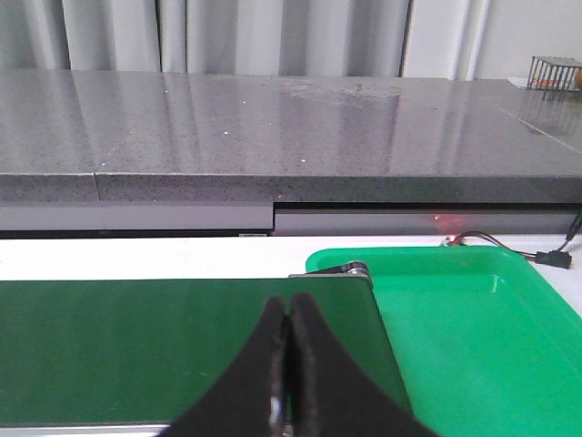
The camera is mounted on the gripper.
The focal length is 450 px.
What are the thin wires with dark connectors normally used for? They are used to carry electrical power or signals between devices.
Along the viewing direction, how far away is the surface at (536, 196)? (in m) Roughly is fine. 0.60
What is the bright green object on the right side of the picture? A green tray
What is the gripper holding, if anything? Nothing visible
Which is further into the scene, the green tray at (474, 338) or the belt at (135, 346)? green tray
